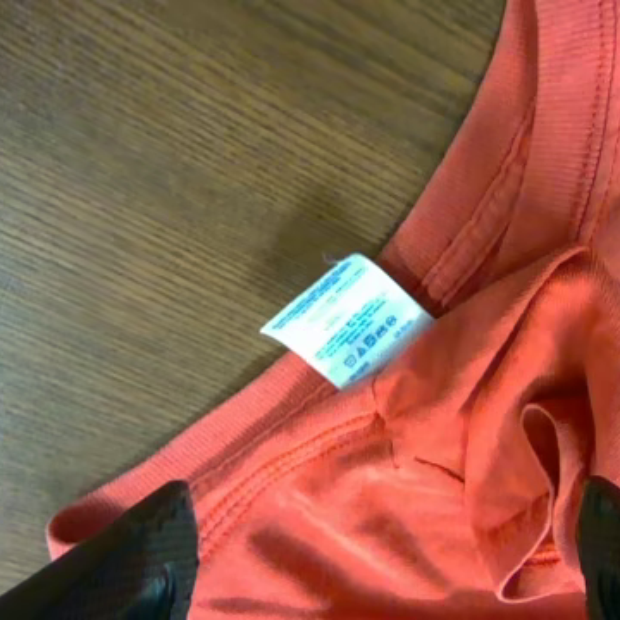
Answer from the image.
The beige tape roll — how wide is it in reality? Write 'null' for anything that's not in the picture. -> null
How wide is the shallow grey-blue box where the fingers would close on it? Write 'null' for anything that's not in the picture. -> null
